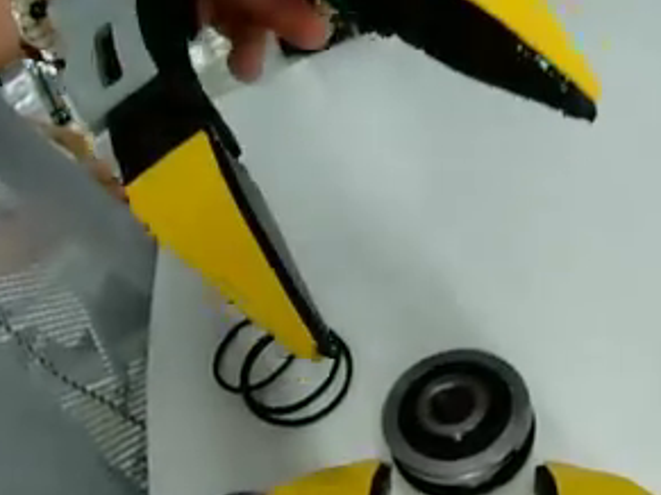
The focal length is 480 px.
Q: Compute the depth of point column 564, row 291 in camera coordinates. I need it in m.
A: 0.16m
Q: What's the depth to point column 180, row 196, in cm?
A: 9cm
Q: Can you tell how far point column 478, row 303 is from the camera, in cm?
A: 17cm
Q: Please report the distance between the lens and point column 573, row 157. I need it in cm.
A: 22cm
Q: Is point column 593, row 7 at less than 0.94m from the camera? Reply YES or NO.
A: YES
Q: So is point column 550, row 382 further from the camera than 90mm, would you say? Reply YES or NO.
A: YES
